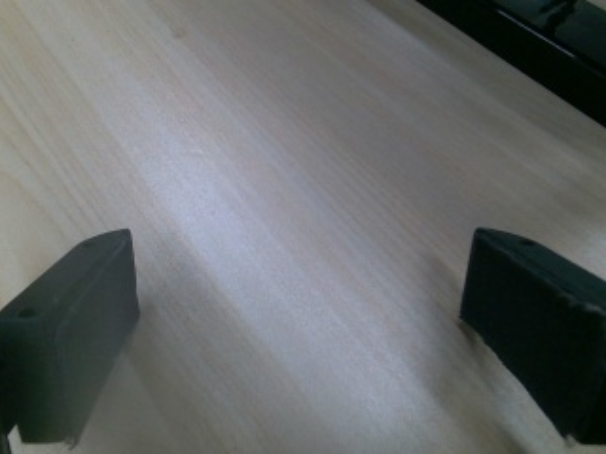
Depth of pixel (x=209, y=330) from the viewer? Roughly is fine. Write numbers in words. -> ten centimetres
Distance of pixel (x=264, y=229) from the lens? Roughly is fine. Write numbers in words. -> eleven centimetres
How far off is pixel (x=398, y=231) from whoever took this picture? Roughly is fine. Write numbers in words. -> twelve centimetres
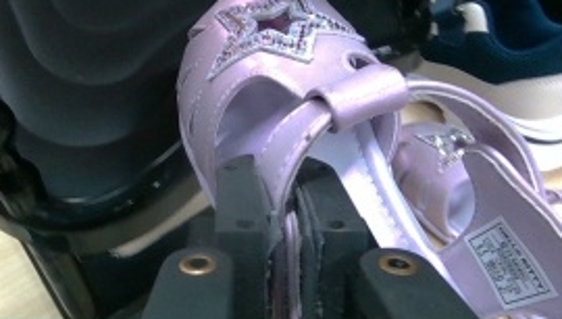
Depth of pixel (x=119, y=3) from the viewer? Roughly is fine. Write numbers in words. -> twenty-two centimetres
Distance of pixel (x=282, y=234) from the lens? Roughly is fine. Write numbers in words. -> nine centimetres
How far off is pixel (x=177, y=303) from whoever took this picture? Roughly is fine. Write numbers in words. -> six centimetres
